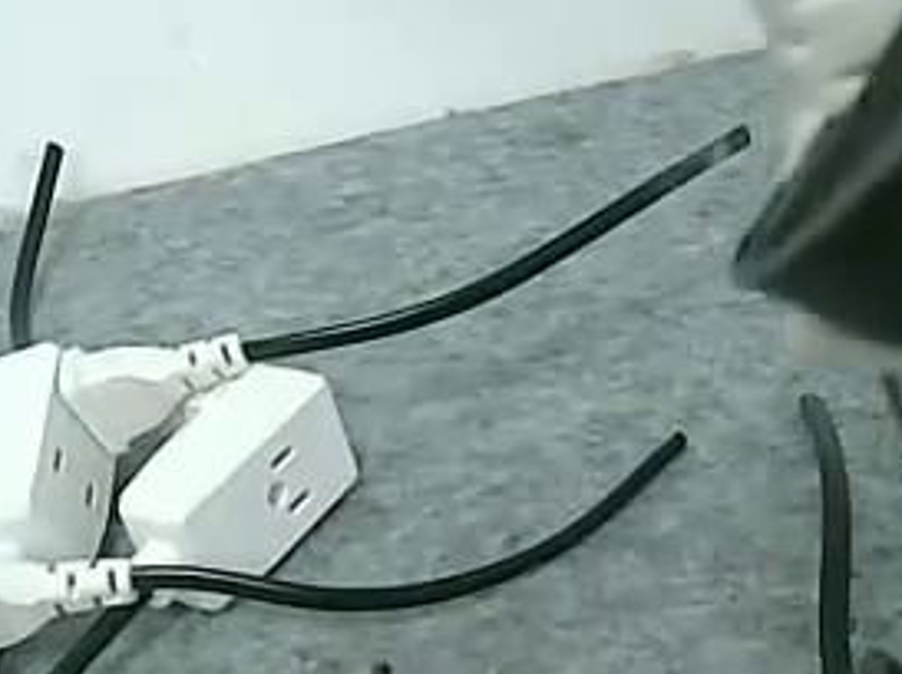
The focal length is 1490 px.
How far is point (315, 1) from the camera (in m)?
0.437
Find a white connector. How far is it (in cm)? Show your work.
Pixel: (259, 464)
Endpoints: (160, 563), (325, 388)
Size in pixels = √((325 - 160)² + (563 - 388)²) = 241 px
Real size ≈ 5.0 cm
Depth = focal length · real size / size in pixels = 1490 · 5.0 / 241 = 30.9 cm
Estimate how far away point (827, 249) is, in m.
0.091
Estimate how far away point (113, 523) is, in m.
0.325
